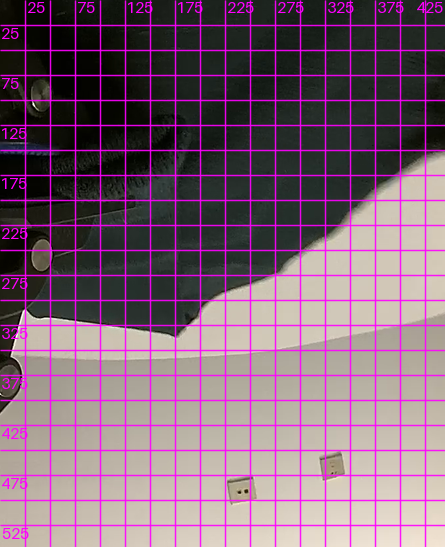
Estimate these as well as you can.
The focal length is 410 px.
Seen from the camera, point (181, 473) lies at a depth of 50.0 in.
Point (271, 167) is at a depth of 8.1 in.
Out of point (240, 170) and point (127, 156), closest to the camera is point (127, 156).
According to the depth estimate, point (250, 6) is 4.6 in from the camera.
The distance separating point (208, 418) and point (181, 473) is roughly 8.7 in.
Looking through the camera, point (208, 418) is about 53.2 in away.
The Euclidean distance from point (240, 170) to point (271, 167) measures 0.7 in.
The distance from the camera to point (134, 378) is 53.4 in.
